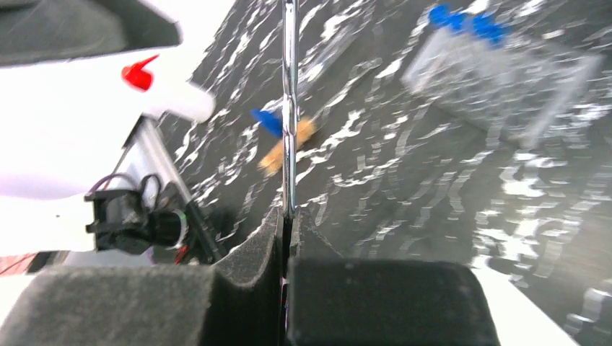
Q1. Who's farther from the camera here, the spot at pixel (255, 262) or the spot at pixel (273, 16)?
A1. the spot at pixel (273, 16)

Q2. Estimate how far from the lens the spot at pixel (211, 261) is.
A2. 475 millimetres

Q3. What is the distance between the camera and the spot at pixel (216, 118)?
A3. 550 millimetres

